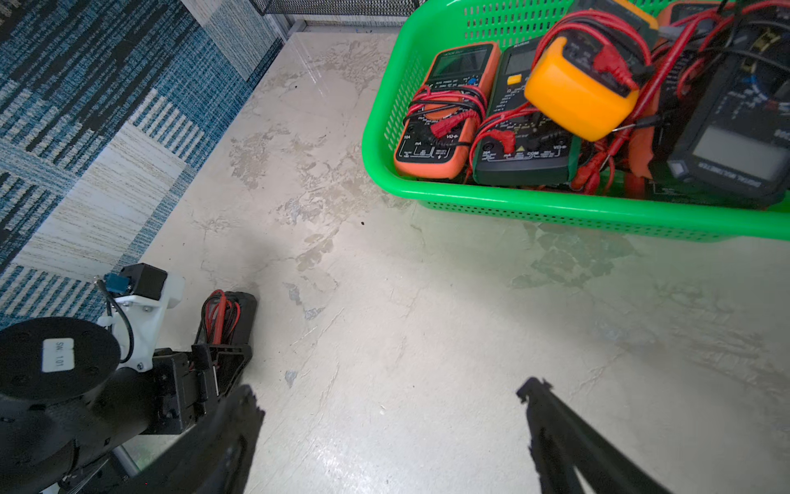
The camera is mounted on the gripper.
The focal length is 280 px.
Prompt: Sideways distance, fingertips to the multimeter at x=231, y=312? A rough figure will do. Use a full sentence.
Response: The horizontal offset in the image from the tool tip to the multimeter at x=231, y=312 is 196 mm to the left.

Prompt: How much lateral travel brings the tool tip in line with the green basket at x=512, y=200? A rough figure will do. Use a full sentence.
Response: Measured sideways from the fingers, the position of the green basket at x=512, y=200 is 96 mm to the right.

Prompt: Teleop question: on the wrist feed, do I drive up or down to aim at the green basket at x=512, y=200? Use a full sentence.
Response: In the gripper's camera frame, the direction toward the green basket at x=512, y=200 is up.

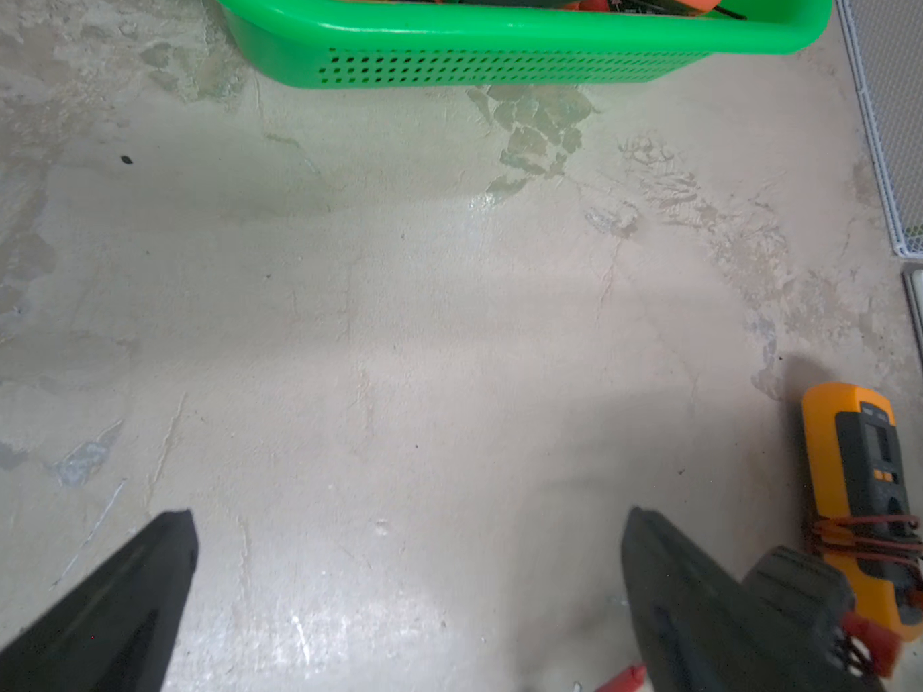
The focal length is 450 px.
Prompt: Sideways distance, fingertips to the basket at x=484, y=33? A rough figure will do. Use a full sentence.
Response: The horizontal offset in the image from the tool tip to the basket at x=484, y=33 is 26 mm to the right.

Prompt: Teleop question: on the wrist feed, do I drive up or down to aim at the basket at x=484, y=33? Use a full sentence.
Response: In the gripper's camera frame, the direction toward the basket at x=484, y=33 is up.

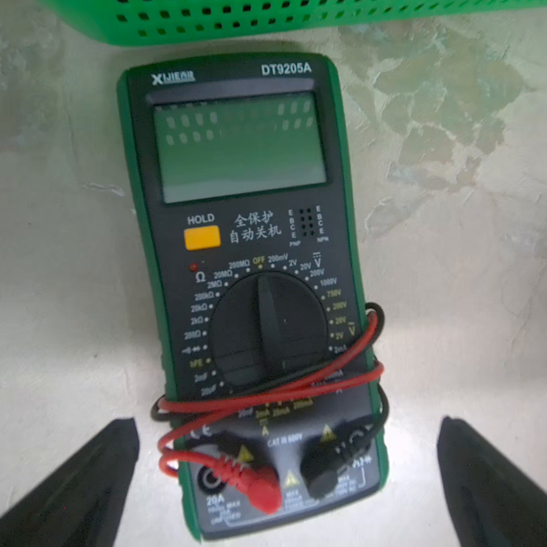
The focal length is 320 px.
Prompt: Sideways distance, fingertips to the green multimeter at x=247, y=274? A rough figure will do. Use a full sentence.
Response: The horizontal offset in the image from the tool tip to the green multimeter at x=247, y=274 is 16 mm to the left.

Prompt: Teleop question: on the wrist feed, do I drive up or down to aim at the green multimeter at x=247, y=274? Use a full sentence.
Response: In the gripper's camera frame, the direction toward the green multimeter at x=247, y=274 is up.

